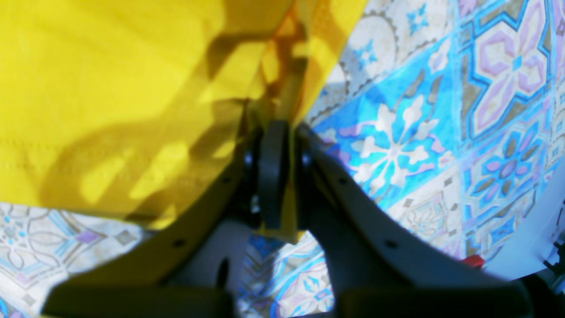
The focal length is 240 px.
| the surface at (120, 93) distance from lens | 8.9 cm |
| direct distance the surface at (120, 93)–the surface at (50, 90) | 2.1 cm |
| the surface at (515, 143) z-depth | 17.3 cm |
| farther from camera (the surface at (490, 179) vs the surface at (226, 58)) | the surface at (490, 179) |
